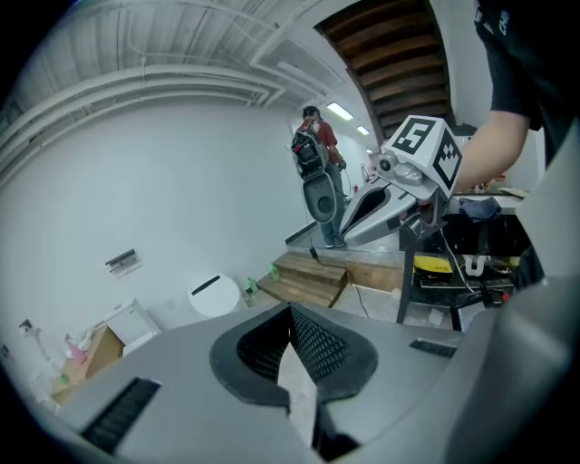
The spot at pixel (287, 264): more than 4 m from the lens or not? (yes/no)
no
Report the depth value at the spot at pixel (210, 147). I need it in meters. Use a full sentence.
From the viewpoint of this photo, the spot at pixel (210, 147) is 1.34 m away.
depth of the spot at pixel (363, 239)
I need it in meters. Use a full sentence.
Measured from the camera, the spot at pixel (363, 239) is 0.16 m away.
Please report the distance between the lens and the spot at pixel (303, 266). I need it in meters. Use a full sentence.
The camera is separated from the spot at pixel (303, 266) by 1.63 m.
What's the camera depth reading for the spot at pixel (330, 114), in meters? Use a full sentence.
The distance between the lens and the spot at pixel (330, 114) is 2.89 m.
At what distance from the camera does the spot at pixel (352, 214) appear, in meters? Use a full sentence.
From the lens, the spot at pixel (352, 214) is about 0.19 m away.
